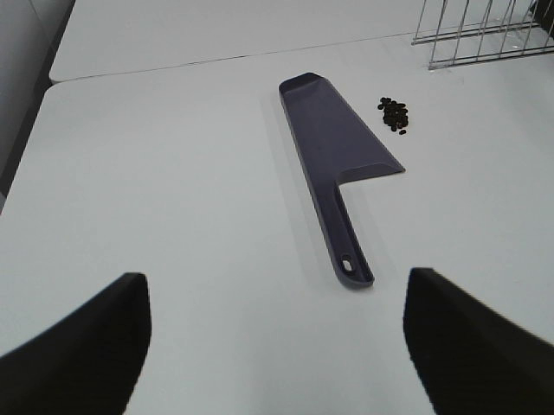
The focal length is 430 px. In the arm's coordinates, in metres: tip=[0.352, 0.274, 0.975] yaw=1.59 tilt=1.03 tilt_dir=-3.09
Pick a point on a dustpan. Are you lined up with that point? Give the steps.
Dustpan: at (333, 143)
Going straight down, the gripper lands: below the picture
Error right in the picture: about 0.063 m
Error up in the picture: about 0.320 m
Picture right, in the arm's axes = (cos(yaw), sin(yaw)) = (cos(1.59), sin(1.59)) = (-0.019, 1.000)
Picture up, in the arm's axes = (-sin(yaw), cos(yaw)) = (-1.000, -0.019)
Move = error right * picture right + error up * picture up = 0.063 * (-0.019, 1.000) + 0.320 * (-1.000, -0.019) = (-0.321, 0.057) m
Goal = tip + move = (0.352, 0.274) + (-0.321, 0.057) = (0.031, 0.331) m
Length of the move = sqrt((-0.321)^2 + 0.057^2) = 0.326 m
Lined up (within 0.02 m)? 0.326 >= 0.02, so no
